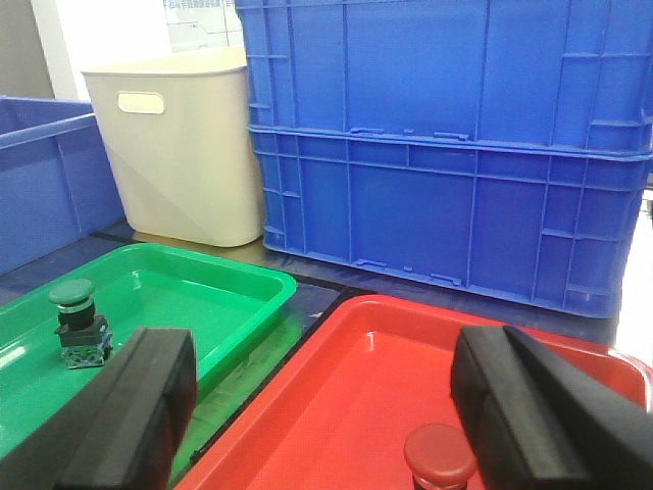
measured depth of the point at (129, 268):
62.3 centimetres
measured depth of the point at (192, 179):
63.8 centimetres
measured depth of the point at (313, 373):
41.6 centimetres
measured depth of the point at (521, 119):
45.4 centimetres
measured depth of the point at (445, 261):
54.6 centimetres
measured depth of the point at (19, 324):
51.7 centimetres
